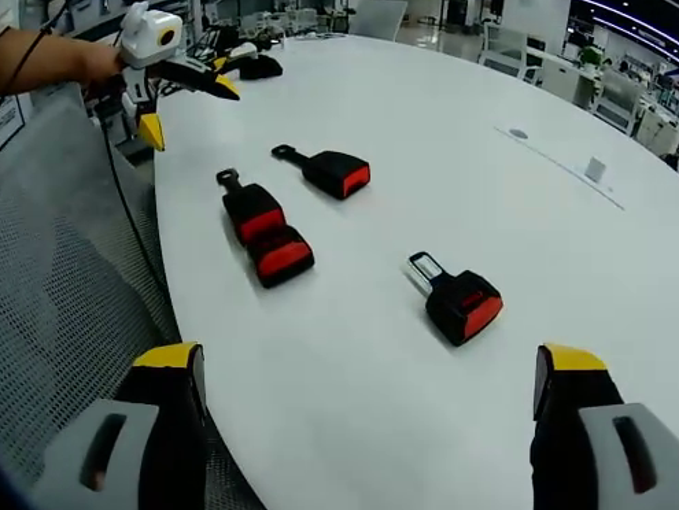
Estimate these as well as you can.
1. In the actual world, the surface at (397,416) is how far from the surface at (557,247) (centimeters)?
Somewhere around 28.1 centimeters.
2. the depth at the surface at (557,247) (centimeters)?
Roughly 28.8 centimeters.
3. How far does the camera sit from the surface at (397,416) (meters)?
Its depth is about 0.183 meters.
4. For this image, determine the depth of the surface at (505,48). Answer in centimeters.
About 178.1 centimeters from the camera.
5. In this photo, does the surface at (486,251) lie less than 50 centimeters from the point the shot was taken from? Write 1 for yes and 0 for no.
1
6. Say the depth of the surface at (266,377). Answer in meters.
It's 0.204 meters away.
